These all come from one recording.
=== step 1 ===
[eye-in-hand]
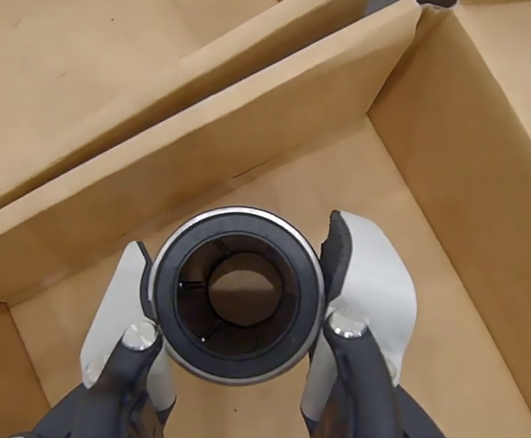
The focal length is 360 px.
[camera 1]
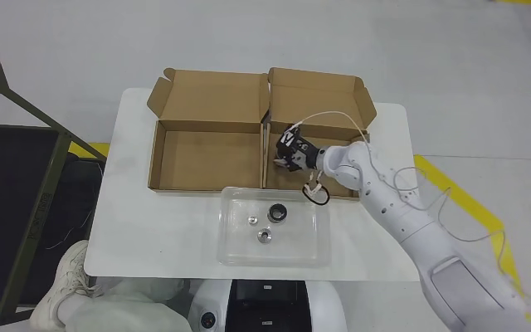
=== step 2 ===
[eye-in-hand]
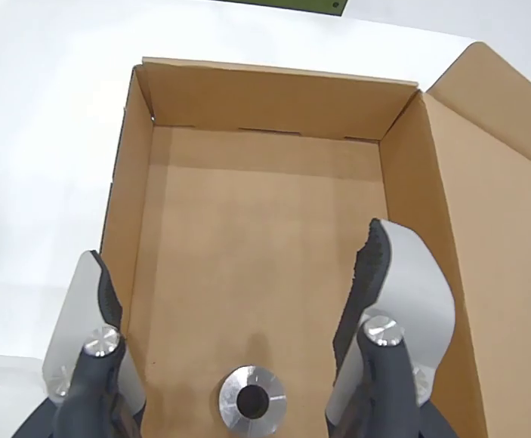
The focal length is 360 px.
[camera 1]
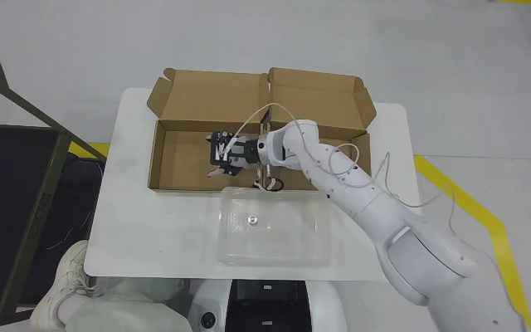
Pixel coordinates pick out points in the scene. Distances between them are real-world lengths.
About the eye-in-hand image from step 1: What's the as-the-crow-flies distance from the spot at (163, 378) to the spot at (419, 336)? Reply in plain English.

That's roughly 4.9in.

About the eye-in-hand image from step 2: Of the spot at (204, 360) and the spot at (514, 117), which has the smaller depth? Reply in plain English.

The spot at (204, 360).

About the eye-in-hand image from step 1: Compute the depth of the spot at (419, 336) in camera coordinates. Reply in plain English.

Somewhere near 6.5in.

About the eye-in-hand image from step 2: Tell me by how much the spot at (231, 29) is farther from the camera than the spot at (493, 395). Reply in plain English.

by 7.4in

